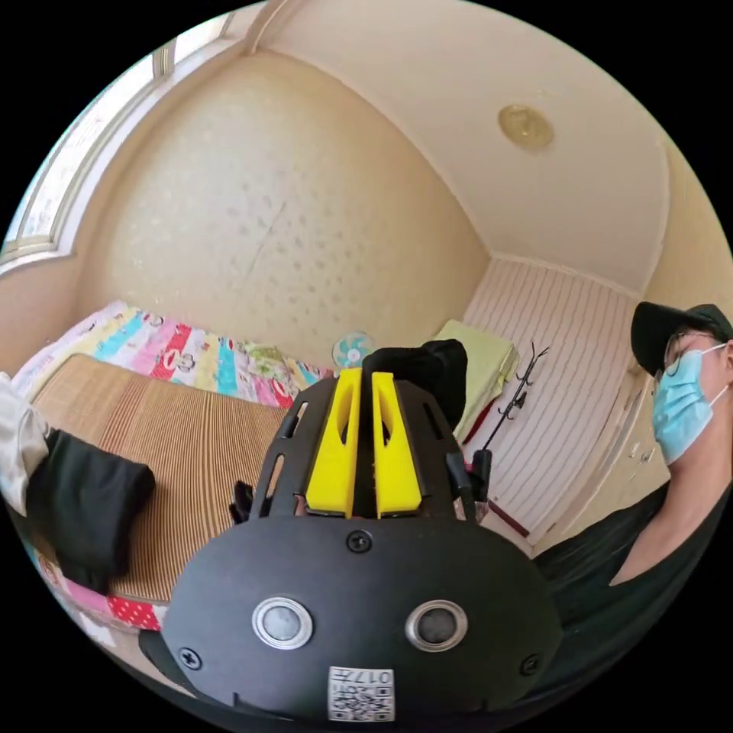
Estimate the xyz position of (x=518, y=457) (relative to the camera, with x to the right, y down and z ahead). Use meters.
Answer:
(1.649, 0.926, 1.944)

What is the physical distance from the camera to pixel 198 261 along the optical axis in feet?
3.512

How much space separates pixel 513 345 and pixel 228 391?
2.576 metres

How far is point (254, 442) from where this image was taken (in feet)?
2.483

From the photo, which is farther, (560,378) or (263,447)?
(560,378)

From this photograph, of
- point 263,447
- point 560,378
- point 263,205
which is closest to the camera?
point 263,447

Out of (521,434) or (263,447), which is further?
(521,434)

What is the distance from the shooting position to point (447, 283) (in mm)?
2327

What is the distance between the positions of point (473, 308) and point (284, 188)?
255.9 cm

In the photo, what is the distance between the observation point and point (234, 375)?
3.549 feet

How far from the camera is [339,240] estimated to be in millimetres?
1537

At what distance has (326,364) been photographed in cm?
195.4

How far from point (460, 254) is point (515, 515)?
3.182 m

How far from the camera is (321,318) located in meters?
1.751

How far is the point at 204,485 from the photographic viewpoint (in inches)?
18.70

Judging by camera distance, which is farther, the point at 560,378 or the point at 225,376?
the point at 560,378

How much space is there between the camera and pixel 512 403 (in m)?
2.009

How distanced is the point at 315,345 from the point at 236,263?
0.926 metres

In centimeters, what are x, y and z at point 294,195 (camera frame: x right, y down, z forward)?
(-55.6, -131.7, 120.4)

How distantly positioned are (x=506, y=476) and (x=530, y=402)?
87.7 cm

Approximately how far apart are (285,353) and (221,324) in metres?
0.577

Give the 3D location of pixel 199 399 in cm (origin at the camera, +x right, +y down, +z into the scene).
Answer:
(-73.8, 11.1, 75.8)

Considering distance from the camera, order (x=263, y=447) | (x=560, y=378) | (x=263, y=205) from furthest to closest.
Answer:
(x=560, y=378), (x=263, y=205), (x=263, y=447)
